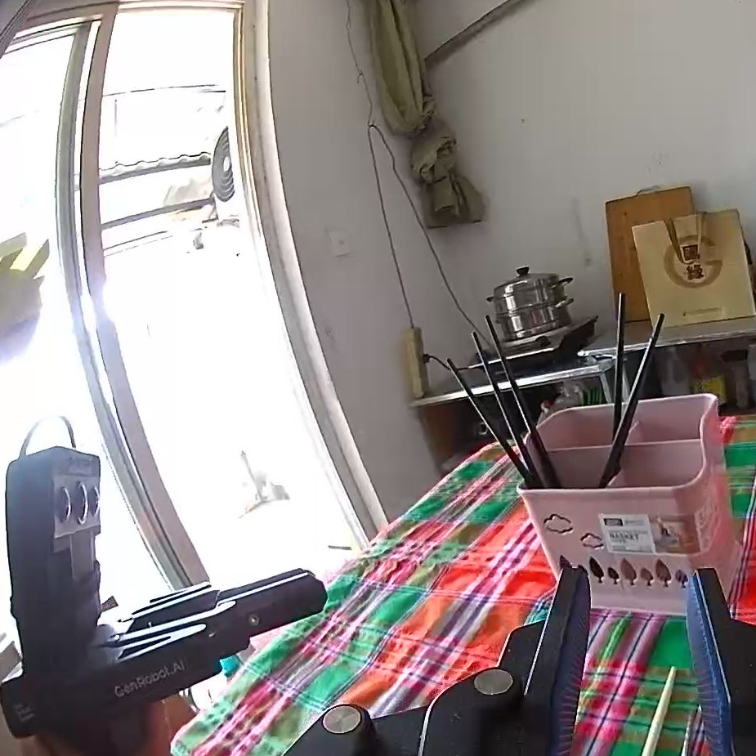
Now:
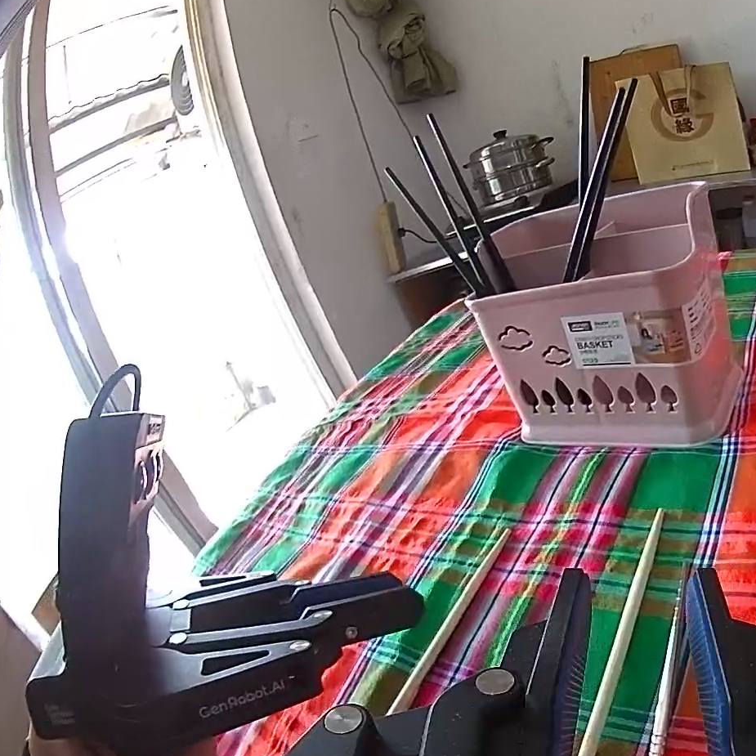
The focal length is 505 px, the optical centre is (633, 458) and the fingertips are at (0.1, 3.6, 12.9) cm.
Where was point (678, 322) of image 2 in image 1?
[691, 525]
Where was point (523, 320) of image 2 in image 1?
[566, 511]
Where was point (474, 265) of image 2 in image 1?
[522, 454]
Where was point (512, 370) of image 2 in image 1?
[553, 547]
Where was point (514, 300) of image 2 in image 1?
[560, 495]
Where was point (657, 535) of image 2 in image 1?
[671, 687]
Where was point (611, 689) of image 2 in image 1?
out of view
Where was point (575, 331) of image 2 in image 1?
[609, 525]
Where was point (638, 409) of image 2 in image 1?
[656, 585]
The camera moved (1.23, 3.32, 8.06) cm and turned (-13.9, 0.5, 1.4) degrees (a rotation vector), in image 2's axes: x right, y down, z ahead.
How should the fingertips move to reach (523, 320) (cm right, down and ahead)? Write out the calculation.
In image 1: (566, 511)
Lens distortion: too large to triangulate
Depth ~ 28.6 cm
Right of the camera ~ -6.5 cm
Down from the camera ~ -8.2 cm
Offset = (right, down, depth) - fingertips = (-6.5, -8.2, 28.6) - (0.1, 3.6, 12.9) = (-6.6, -11.8, 15.7) cm
Between the fingers? no
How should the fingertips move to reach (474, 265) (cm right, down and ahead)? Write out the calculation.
In image 1: (522, 454)
Lens distortion: too large to triangulate
Depth ~ 30.0 cm
Right of the camera ~ -10.4 cm
Down from the camera ~ -12.6 cm
Offset = (right, down, depth) - fingertips = (-10.4, -12.6, 30.0) - (0.1, 3.6, 12.9) = (-10.5, -16.2, 17.1) cm
Between the fingers? no
